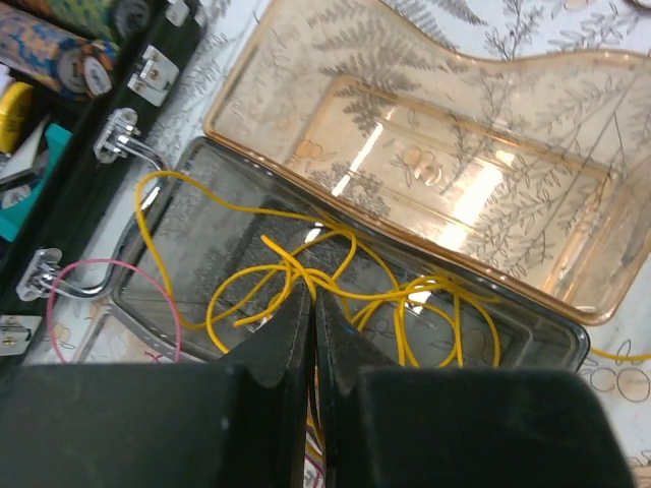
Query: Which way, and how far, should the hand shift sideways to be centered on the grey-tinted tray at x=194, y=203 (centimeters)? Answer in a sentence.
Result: To be in line with the grey-tinted tray at x=194, y=203, the fingertips should slide 5.4 cm left.
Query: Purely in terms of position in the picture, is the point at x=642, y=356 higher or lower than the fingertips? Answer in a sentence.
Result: In the picture, the point at x=642, y=356 appears lower than the fingertips.
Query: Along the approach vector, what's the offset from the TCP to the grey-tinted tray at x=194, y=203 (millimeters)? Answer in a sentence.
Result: Along the tool axis, the grey-tinted tray at x=194, y=203 sits beyond the tool tip by 48 mm.
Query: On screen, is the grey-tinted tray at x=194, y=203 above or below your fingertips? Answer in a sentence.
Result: In the photo, the grey-tinted tray at x=194, y=203 is above the fingertips.
